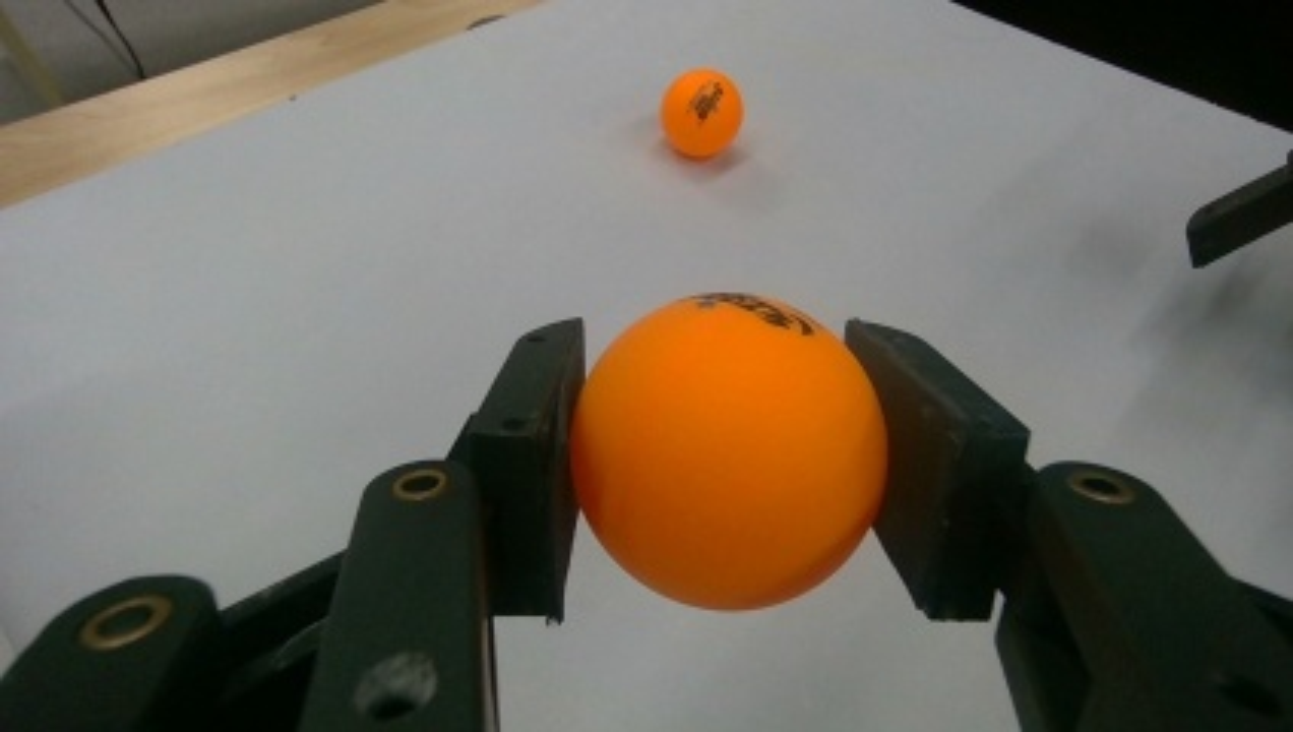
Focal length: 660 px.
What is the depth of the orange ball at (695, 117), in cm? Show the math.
Physical span ≈ 3.9 cm
Edges: (670, 143), (731, 82)
Span in pixels = √((731 − 670)² + (143 − 82)²) = 86 px
Distance = focal length × physical span ÷ span in pixels = 660 × 3.9 ÷ 86 = 29.9 cm
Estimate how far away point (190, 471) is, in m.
0.21
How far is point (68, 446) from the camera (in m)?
0.22
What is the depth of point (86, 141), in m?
0.34
